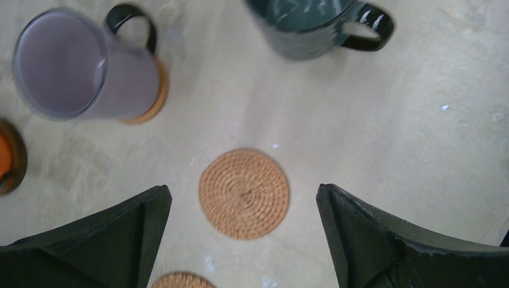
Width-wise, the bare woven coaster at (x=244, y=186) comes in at 9.6 cm.
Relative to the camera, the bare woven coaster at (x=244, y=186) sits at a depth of 27.5 cm.
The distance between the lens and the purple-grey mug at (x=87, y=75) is 26.5 cm.
